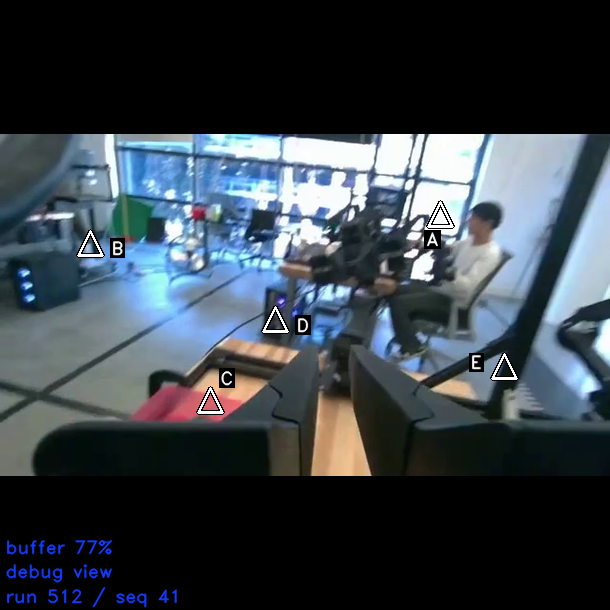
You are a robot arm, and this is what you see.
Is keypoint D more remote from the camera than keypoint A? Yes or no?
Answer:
No.
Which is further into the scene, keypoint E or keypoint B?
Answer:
keypoint B
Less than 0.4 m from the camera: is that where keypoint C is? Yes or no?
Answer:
No.
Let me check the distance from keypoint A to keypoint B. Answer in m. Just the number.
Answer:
4.82
